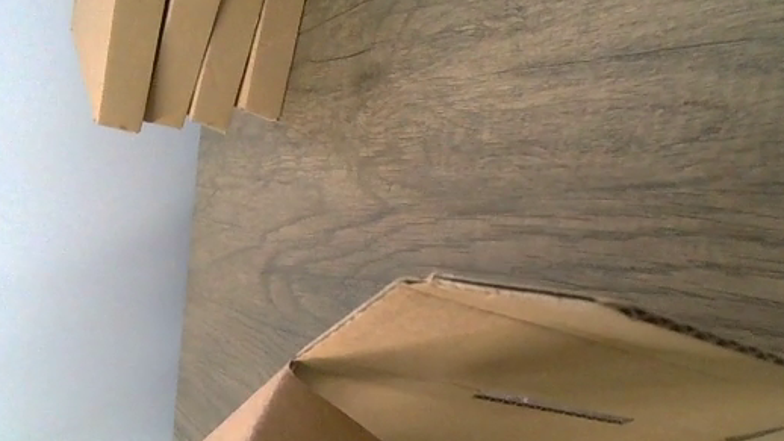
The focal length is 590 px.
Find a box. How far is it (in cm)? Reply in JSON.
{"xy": [229, 47], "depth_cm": 43.4}
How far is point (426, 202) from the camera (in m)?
0.32
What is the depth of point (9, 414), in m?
0.64
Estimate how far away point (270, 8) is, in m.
0.43
